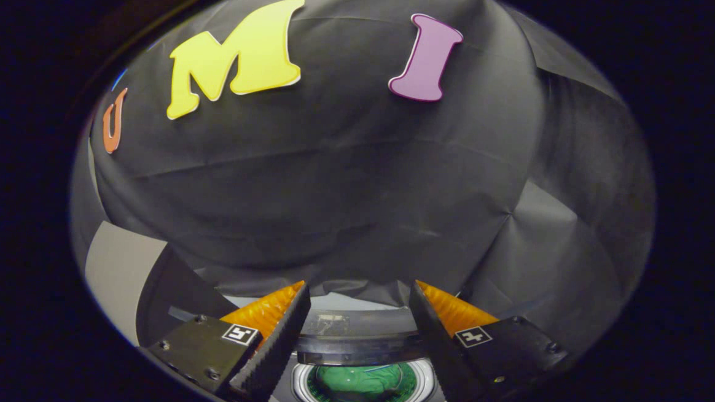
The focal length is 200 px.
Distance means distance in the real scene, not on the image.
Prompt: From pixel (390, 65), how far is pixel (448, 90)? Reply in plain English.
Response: Roughly 14 cm.

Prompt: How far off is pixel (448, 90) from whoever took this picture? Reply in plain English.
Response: It's roughly 33 cm from the lens.

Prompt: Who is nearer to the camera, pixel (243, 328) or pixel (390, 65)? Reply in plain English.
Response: The closer one is pixel (243, 328).

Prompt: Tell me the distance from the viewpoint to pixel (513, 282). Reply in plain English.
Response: Around 43 cm.

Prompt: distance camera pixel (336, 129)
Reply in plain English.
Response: The camera is 40 cm from pixel (336, 129).

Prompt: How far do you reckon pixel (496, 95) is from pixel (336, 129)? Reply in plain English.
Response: approx 39 cm

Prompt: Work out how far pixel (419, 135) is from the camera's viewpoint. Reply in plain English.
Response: Its depth is about 42 cm.

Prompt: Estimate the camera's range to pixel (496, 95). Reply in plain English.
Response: Roughly 30 cm from the viewpoint.

